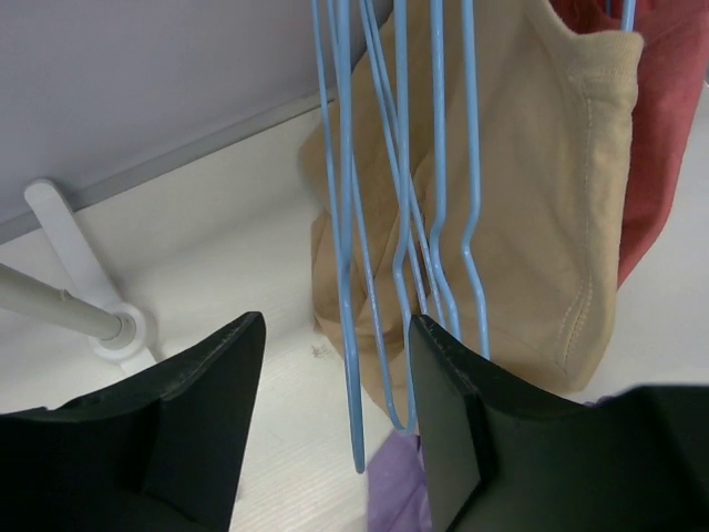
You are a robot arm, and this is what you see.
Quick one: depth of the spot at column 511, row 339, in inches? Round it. 9 inches
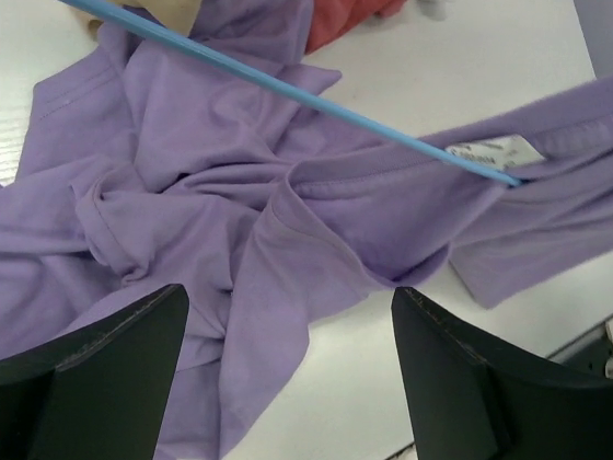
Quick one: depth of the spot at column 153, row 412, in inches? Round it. 5 inches
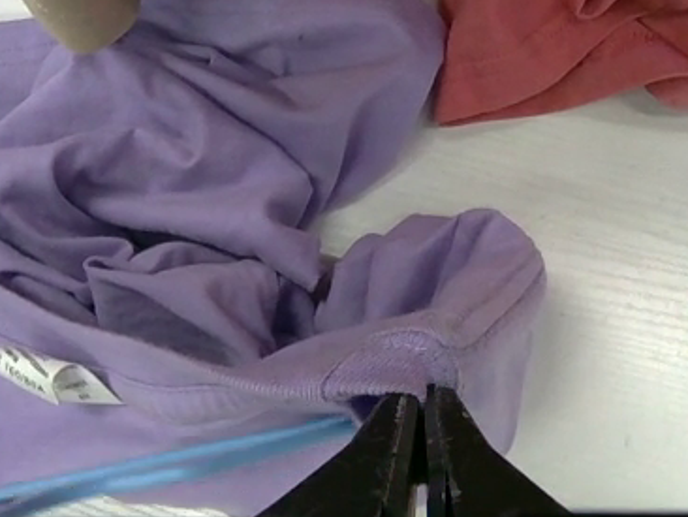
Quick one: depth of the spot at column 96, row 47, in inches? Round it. 11 inches
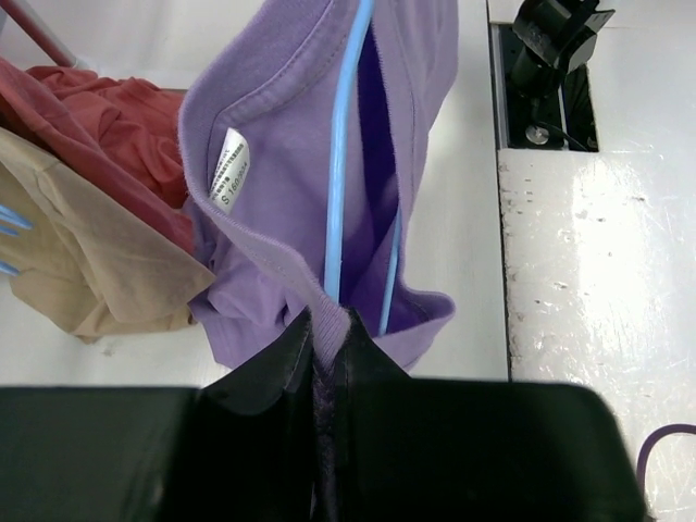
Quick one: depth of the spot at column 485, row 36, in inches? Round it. 23 inches
